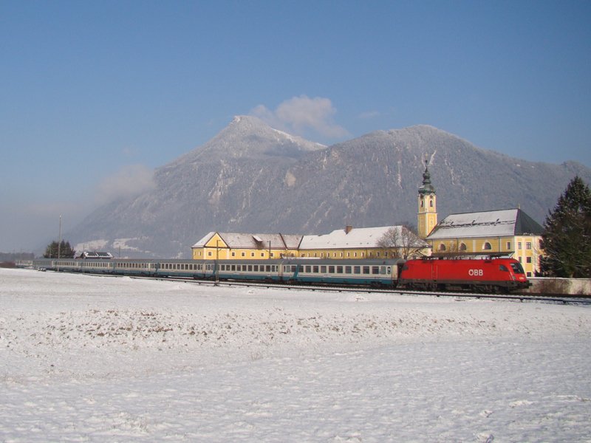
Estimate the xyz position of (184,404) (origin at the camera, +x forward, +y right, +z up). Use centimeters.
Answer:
(1186, -241, -398)

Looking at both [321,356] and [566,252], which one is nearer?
[321,356]

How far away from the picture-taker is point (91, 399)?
1208 centimetres

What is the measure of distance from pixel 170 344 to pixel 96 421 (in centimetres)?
999

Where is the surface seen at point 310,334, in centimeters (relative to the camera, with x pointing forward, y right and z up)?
(2291, 63, -474)

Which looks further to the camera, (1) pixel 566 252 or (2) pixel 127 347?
(1) pixel 566 252

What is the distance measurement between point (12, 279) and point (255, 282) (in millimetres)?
24802

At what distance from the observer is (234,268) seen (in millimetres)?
65125

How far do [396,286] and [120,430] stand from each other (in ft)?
136

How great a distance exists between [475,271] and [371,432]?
35584mm

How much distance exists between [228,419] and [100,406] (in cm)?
290

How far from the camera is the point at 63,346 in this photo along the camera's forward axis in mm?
18969

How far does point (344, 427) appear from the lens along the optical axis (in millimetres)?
10297

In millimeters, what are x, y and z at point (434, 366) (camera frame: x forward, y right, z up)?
(16797, 4272, -4454)

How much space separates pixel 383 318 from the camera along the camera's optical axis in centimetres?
2623

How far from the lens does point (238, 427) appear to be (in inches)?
402

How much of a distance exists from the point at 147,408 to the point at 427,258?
38.3 m

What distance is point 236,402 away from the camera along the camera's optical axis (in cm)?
1212

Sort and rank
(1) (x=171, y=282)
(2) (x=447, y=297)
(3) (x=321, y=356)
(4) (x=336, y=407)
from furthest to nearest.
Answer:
(1) (x=171, y=282)
(2) (x=447, y=297)
(3) (x=321, y=356)
(4) (x=336, y=407)

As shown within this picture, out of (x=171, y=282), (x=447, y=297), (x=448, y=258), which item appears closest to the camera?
(x=447, y=297)

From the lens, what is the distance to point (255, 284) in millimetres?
52312

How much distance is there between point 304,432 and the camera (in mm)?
9953

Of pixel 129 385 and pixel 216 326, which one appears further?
pixel 216 326
